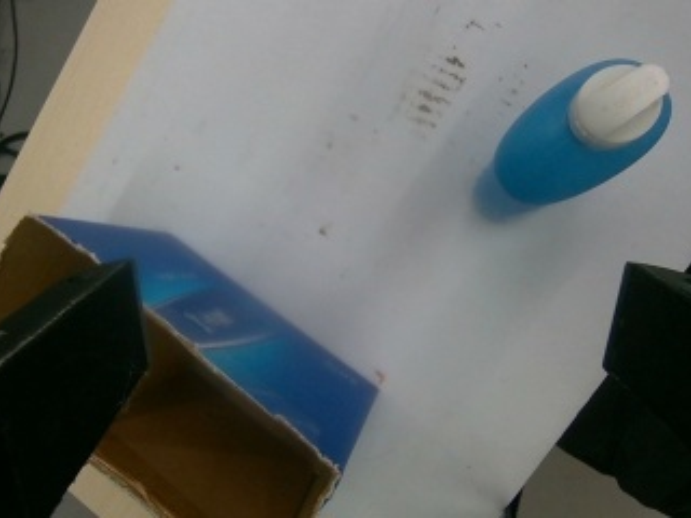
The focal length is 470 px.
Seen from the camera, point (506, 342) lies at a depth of 391 mm.
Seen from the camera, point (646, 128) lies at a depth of 202 mm.
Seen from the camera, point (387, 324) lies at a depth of 409 mm.
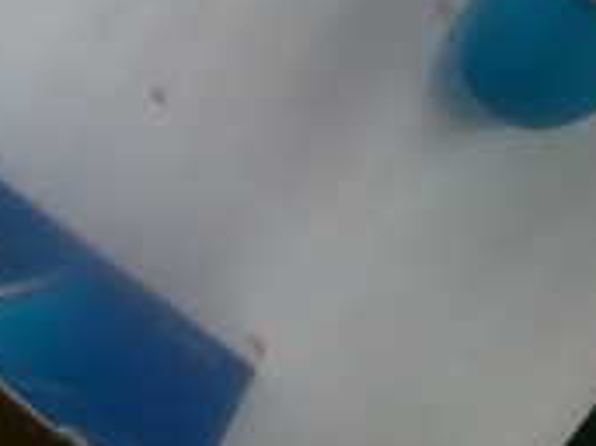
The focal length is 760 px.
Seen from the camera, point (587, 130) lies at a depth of 365 mm.
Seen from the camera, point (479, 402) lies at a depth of 383 mm.
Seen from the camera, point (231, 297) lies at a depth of 386 mm.
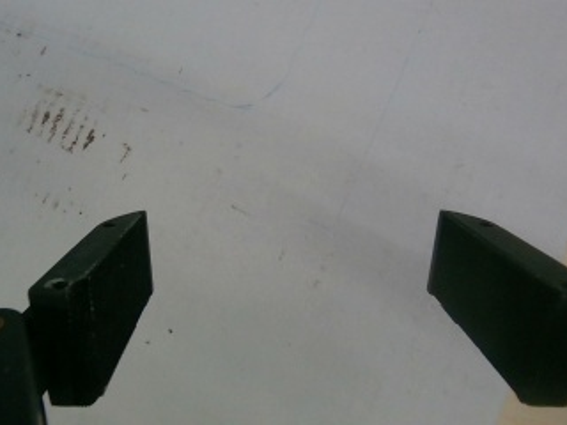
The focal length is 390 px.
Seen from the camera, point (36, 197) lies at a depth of 273 mm.
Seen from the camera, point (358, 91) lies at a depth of 258 mm.
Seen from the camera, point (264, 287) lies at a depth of 240 mm.
